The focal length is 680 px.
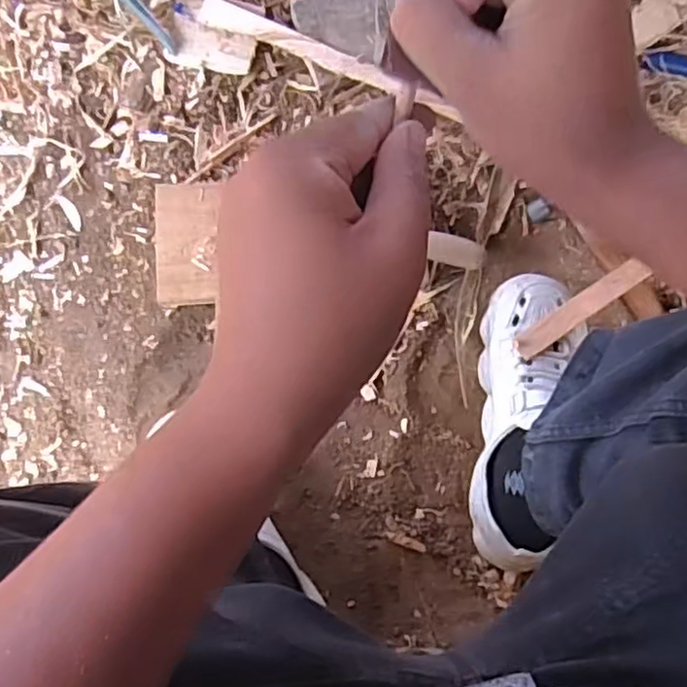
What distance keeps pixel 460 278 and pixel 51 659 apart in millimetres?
573

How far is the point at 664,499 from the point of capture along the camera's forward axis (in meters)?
0.34

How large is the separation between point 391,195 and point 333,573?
0.52 meters

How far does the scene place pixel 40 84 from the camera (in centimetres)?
75.0

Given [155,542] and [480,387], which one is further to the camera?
[480,387]

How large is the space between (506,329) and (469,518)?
0.642ft

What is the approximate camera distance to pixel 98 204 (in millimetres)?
740

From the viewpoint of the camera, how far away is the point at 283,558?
0.62 meters

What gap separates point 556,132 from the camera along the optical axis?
251 millimetres

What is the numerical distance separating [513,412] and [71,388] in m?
0.46

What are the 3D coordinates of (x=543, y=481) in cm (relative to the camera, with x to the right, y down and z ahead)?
(16.7, 11.4, 56.5)

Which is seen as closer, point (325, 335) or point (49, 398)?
point (325, 335)

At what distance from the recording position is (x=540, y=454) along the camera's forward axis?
56.3cm

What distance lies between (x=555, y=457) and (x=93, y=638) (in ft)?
1.36

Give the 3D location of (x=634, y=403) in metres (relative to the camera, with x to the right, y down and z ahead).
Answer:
(0.204, 0.042, 0.473)

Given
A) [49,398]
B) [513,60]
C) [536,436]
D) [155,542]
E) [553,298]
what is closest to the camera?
[155,542]

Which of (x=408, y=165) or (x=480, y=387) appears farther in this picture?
(x=480, y=387)

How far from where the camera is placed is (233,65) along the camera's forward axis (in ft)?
2.36

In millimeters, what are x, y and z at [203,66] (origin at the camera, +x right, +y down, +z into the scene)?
(-152, -301, 728)

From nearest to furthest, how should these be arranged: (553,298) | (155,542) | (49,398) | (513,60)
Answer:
(155,542), (513,60), (553,298), (49,398)

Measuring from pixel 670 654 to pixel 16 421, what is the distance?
0.66m

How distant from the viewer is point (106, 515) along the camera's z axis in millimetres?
218

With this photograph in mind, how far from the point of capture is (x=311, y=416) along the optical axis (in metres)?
0.22
